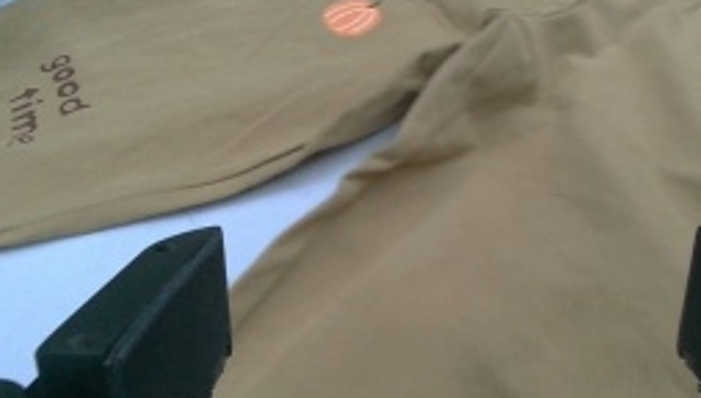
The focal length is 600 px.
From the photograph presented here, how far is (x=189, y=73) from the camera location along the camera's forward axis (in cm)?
25.1

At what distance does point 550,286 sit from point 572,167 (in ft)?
0.14

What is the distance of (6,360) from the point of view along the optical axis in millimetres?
175

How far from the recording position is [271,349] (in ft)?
0.53

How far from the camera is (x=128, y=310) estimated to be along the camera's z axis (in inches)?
2.93

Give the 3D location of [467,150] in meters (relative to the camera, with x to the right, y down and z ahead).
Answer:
(0.038, -0.016, 0.193)

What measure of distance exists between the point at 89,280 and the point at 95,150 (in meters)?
0.06

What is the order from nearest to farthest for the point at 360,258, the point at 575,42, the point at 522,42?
the point at 360,258, the point at 522,42, the point at 575,42

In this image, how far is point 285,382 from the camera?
15.4cm

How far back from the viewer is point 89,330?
2.77 inches

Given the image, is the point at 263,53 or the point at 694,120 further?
the point at 263,53

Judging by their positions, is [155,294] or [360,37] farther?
[360,37]

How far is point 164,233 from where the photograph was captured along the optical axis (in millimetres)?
198

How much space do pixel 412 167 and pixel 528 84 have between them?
0.169 feet

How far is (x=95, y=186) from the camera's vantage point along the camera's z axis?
0.702 feet

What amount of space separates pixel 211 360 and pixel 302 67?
0.17 metres

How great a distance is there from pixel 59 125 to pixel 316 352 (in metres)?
0.15

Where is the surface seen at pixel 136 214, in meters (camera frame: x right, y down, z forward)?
(-0.070, 0.005, 0.203)

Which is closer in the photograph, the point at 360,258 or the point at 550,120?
the point at 360,258

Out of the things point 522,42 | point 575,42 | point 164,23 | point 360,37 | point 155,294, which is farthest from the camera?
point 164,23

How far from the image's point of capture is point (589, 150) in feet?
0.61

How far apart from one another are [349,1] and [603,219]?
156 millimetres

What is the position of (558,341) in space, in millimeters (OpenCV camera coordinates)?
(54, 37, 149)
